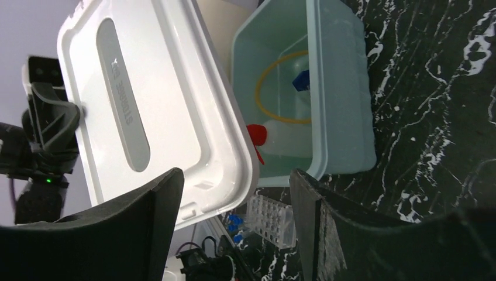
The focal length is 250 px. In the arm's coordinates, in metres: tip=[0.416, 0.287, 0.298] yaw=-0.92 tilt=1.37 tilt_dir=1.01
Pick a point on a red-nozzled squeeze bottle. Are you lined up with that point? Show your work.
Red-nozzled squeeze bottle: at (281, 137)
Where the gripper would land if lowered straight down: (450, 192)
Error right in the picture ≈ -0.184 m
Error up in the picture ≈ 0.102 m
Picture right, in the arm's axes = (cos(yaw), sin(yaw)) = (cos(-0.92), sin(-0.92)) = (0.606, -0.796)
Picture up, in the arm's axes = (-sin(yaw), cos(yaw)) = (0.796, 0.606)
Move = error right × picture right + error up × picture up = -0.184 × (0.606, -0.796) + 0.102 × (0.796, 0.606) = (-0.030, 0.208) m
Goal = tip + move = (0.416, 0.287) + (-0.030, 0.208) = (0.386, 0.495) m
Distance to move = √((-0.030)² + 0.208²) = 0.210 m
Lined up (within 0.02 m)? 0.210 ≥ 0.02, so no
